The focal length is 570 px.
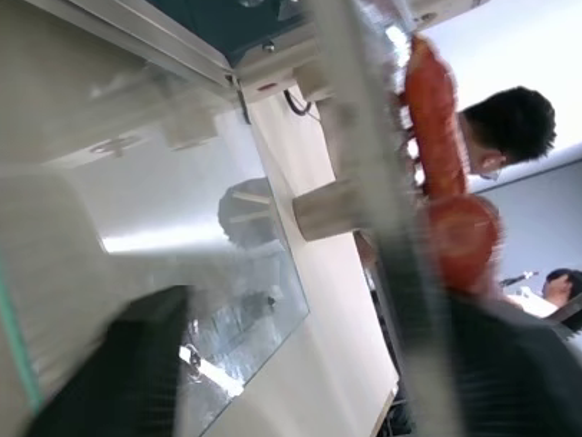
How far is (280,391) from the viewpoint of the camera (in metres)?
0.30

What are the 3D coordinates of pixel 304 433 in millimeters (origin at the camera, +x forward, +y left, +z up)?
(320, -8, -125)

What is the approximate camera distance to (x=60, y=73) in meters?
0.21

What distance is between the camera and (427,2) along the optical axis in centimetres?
33.8

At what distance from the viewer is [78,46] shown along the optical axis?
0.730ft

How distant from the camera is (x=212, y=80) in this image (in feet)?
1.14

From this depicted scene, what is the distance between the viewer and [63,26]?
0.22 m

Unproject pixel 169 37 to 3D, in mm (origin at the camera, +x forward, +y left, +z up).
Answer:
(294, 62, 92)

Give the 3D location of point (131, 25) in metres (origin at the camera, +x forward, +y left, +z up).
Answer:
(0.254, 0.071, 0.086)

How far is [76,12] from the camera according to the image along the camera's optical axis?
8.40 inches

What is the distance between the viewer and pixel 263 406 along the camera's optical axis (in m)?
0.28

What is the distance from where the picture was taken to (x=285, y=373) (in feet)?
1.05
